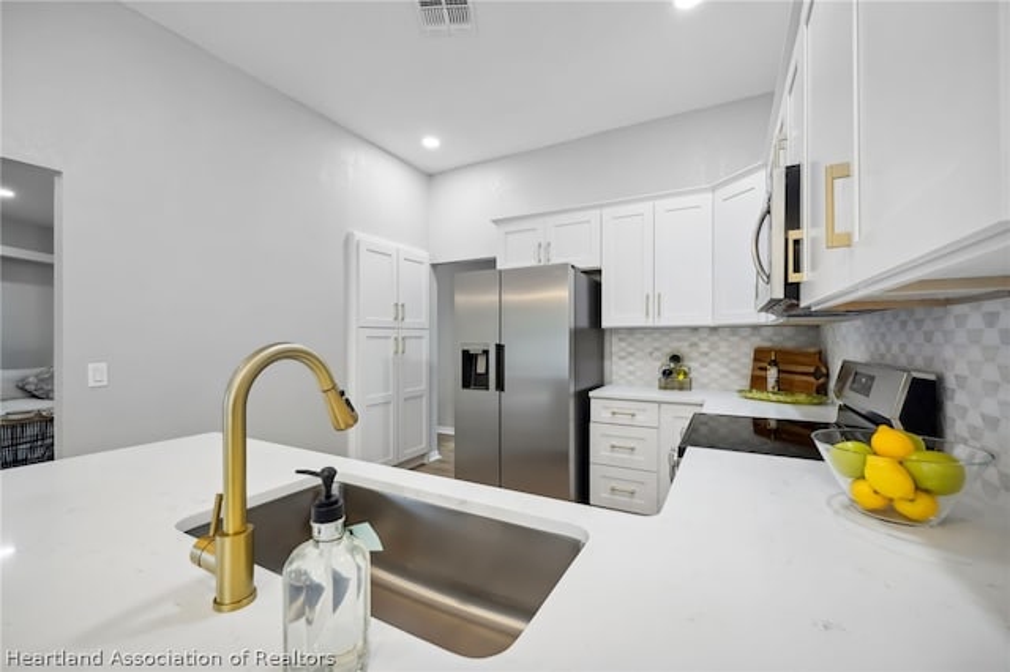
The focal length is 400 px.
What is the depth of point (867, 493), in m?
0.765
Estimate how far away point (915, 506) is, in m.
0.722
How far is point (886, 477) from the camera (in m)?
0.722
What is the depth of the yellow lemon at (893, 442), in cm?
73.2
